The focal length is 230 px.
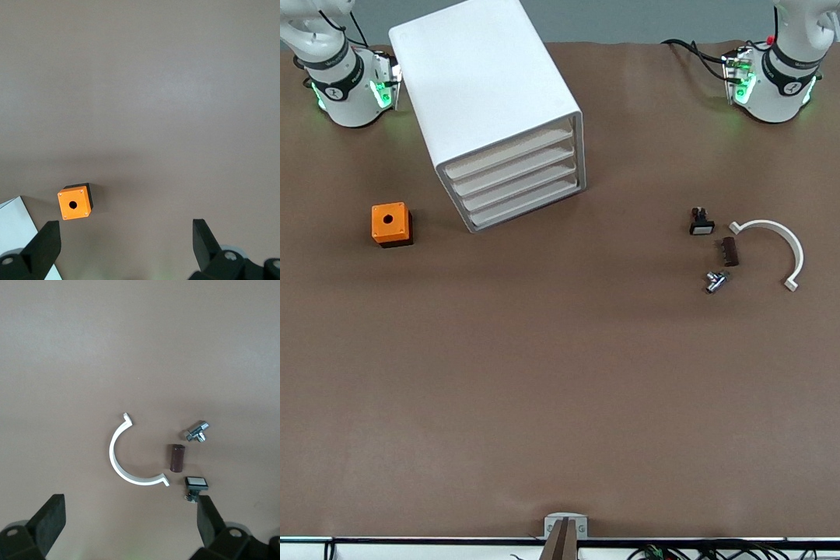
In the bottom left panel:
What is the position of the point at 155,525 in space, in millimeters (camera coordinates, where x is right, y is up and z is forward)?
(41, -275, 584)

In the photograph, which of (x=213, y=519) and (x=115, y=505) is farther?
(x=115, y=505)

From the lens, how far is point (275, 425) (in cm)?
52.8

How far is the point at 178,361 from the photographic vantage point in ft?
1.619

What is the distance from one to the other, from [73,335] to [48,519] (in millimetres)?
433

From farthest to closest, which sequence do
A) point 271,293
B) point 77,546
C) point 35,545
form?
point 77,546, point 271,293, point 35,545

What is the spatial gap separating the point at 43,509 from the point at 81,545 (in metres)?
0.555

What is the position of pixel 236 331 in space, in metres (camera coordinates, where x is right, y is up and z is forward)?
(0.208, 0.191, 0.480)

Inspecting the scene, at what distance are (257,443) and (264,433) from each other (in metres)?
0.030

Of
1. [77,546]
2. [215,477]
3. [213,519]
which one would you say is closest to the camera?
[213,519]

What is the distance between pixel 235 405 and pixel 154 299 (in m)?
0.292

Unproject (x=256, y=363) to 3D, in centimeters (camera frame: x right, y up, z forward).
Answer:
(25.9, 12.5, 49.5)

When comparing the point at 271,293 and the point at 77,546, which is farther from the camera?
the point at 77,546

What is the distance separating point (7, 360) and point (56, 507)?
461mm

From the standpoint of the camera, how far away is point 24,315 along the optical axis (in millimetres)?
471

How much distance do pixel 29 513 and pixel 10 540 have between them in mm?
551

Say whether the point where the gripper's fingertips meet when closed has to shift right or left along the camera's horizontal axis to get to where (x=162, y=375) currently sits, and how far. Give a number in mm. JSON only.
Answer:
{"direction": "right", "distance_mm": 56}

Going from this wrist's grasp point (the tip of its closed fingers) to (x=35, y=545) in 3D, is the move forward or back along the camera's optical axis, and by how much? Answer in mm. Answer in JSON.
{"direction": "back", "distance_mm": 73}

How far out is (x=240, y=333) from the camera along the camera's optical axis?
1.579 ft

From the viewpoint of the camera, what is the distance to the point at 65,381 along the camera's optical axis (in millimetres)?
502

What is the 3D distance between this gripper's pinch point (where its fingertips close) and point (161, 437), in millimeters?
373

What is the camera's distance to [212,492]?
56.4cm

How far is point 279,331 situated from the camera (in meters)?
0.480

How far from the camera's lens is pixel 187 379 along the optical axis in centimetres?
50.2

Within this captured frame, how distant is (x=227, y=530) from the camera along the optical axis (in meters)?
0.107

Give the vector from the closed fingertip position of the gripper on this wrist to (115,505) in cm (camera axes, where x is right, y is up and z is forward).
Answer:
(-5.5, -15.1, 40.6)

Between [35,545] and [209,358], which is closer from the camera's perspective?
[35,545]
